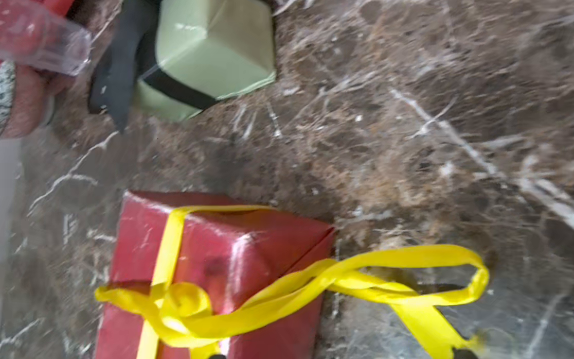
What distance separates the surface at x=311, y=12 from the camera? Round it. 27 cm
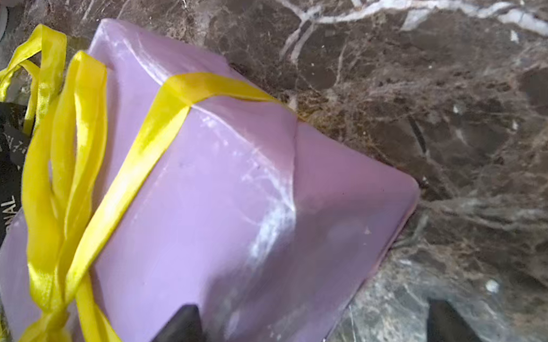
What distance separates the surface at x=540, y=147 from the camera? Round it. 12 cm
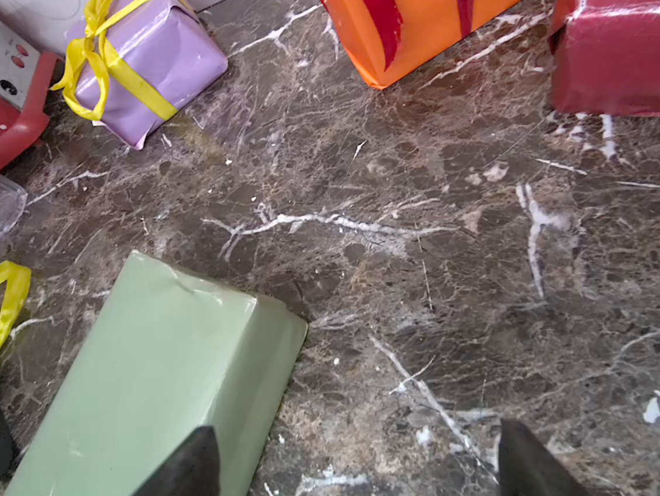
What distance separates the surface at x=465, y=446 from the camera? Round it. 21 cm
